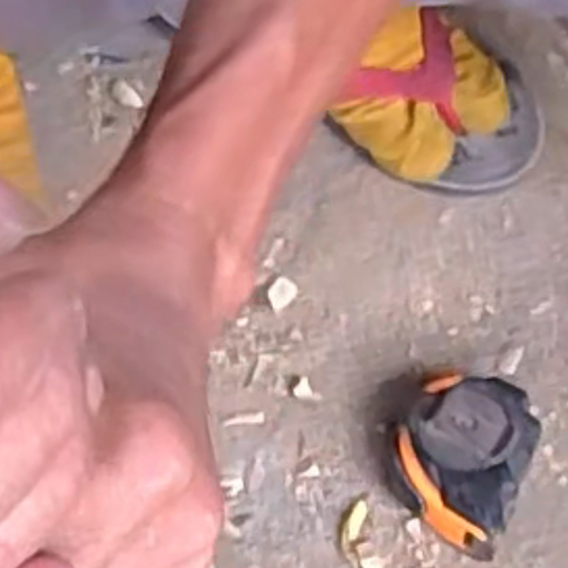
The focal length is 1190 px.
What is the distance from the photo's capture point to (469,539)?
0.485 m

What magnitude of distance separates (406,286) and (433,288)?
0.044 feet

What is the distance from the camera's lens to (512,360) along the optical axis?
559 millimetres

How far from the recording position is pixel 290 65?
0.304m

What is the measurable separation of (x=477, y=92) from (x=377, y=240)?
0.095 metres

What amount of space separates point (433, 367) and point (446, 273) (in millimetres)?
53

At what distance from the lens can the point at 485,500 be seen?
48.1 centimetres

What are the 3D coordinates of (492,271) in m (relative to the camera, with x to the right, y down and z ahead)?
(0.103, -0.006, 0.589)

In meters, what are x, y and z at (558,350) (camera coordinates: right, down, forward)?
(0.130, 0.032, 0.561)

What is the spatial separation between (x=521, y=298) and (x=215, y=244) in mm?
314

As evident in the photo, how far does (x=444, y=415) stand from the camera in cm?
50.5

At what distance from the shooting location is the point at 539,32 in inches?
26.21

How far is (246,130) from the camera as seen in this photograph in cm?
29.9

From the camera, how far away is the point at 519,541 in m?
0.504

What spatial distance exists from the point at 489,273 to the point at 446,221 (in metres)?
0.035

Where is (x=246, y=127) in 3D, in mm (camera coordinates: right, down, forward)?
(-9, -38, 298)

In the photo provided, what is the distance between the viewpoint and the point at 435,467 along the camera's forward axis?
1.615 feet
